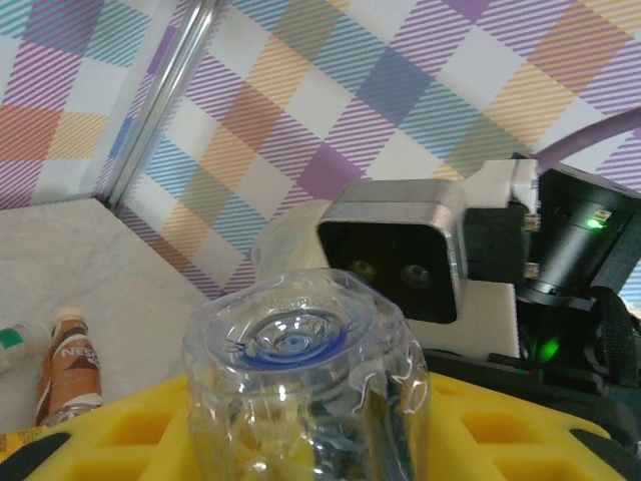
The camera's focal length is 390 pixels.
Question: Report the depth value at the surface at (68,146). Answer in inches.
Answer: 24.8in

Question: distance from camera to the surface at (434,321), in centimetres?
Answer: 13.5cm

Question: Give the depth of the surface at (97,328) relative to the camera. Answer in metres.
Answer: 0.524m

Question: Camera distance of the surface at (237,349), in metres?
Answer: 0.074m

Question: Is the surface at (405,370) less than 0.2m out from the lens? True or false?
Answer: true

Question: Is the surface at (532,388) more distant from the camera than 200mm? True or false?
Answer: false

